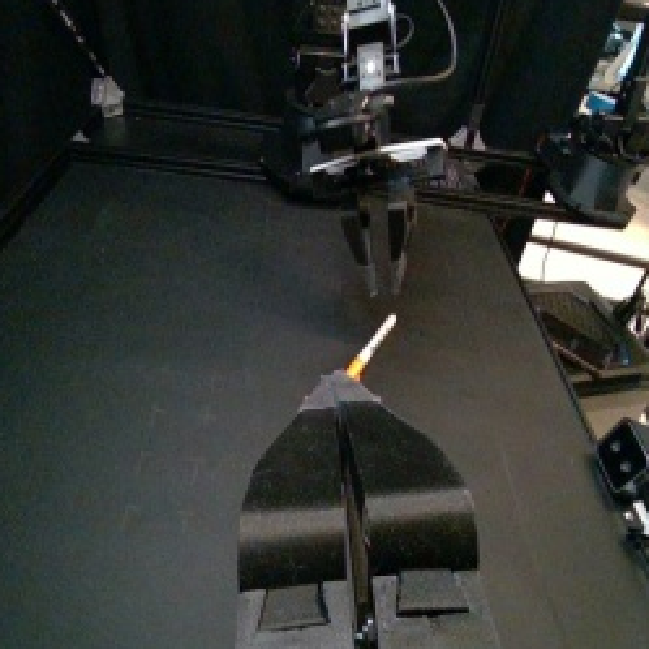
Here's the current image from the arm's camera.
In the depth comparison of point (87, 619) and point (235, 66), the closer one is point (87, 619).
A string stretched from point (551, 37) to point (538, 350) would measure 54.7 cm.
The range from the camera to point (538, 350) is 54.3 cm.
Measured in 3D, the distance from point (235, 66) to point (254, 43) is 5.2 cm.
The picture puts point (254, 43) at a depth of 81.4 cm.
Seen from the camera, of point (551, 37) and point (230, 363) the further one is point (551, 37).
